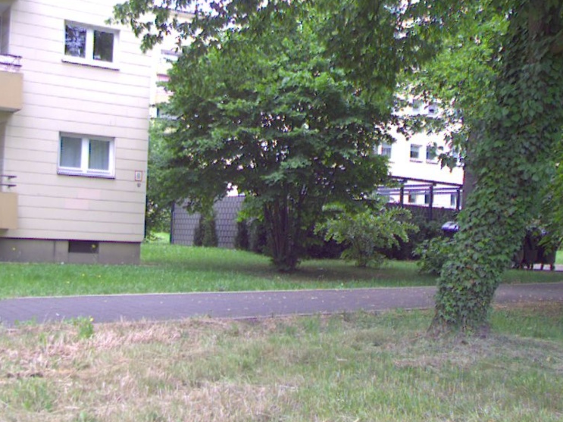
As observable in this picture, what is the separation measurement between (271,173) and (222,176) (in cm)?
230

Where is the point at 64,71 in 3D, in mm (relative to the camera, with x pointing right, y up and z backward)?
(-5288, 3268, -18049)

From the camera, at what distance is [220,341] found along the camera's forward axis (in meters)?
7.69

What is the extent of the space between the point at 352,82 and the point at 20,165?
10.3 metres

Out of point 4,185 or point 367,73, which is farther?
point 4,185

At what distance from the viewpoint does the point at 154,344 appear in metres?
6.75

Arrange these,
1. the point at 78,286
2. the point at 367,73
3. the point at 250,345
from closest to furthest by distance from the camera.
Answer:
1. the point at 250,345
2. the point at 367,73
3. the point at 78,286

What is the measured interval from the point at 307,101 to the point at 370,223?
6.33 meters

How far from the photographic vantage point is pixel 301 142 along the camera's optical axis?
16362 millimetres

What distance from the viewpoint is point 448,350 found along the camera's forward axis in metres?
7.41

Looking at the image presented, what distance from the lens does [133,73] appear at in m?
19.0

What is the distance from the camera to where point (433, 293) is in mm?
8212

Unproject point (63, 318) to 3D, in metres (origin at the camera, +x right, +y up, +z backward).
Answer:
(-2.39, -1.13, -8.06)

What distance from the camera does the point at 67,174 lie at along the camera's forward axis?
18.1m

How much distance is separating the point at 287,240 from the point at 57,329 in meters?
11.6

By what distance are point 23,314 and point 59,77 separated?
1052 cm

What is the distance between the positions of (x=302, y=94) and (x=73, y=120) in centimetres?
592

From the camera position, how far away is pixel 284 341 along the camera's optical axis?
740cm

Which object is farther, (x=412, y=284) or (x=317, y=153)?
(x=317, y=153)

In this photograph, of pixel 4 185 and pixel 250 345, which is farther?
pixel 4 185

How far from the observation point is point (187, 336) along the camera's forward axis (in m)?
7.71

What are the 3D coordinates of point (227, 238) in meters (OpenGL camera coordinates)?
(-1.94, -0.95, -26.87)

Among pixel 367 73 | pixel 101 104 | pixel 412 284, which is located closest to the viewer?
pixel 367 73
